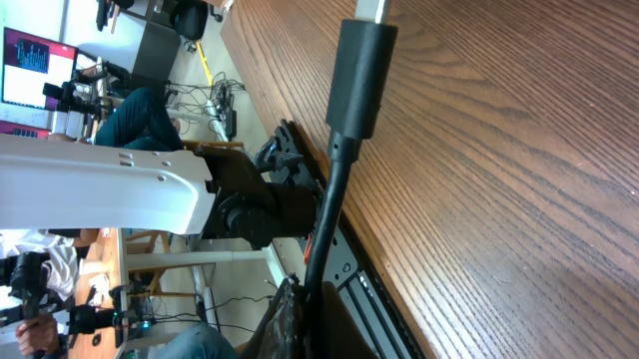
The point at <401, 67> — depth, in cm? roughly 34.6 cm
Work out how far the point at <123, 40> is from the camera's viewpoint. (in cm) roughly 345.4 cm
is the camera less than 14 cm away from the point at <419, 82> no
